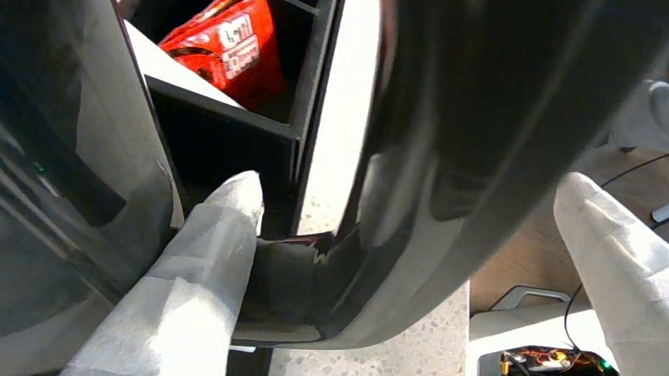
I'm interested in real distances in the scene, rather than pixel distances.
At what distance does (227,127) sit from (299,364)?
12.3cm

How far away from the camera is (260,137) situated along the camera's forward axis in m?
0.210

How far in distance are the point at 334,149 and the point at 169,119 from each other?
0.123 meters

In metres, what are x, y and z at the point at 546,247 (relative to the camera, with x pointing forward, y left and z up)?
(1.243, -0.618, -0.174)

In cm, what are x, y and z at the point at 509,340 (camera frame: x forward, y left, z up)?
(87.1, -36.0, -31.4)

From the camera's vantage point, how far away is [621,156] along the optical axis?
1.400 meters

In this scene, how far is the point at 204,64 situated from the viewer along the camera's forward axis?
0.775ft

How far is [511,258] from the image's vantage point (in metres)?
1.202

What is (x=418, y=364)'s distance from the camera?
0.233 m

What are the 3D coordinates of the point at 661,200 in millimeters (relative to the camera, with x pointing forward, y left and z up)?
(1343, -1050, -39)

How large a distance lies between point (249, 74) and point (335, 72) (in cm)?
9.6

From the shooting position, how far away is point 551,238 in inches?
49.49

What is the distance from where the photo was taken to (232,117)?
0.201 metres

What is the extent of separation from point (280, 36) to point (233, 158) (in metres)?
0.087

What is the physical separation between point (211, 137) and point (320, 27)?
97mm

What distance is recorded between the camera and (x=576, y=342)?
0.881 meters

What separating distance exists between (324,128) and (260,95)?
0.188ft

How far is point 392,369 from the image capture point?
0.754ft
